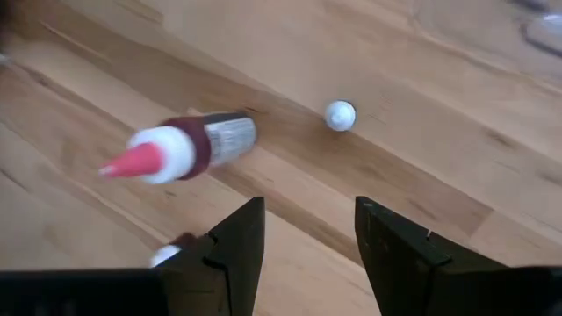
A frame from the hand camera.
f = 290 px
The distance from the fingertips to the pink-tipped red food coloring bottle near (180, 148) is 71 mm.
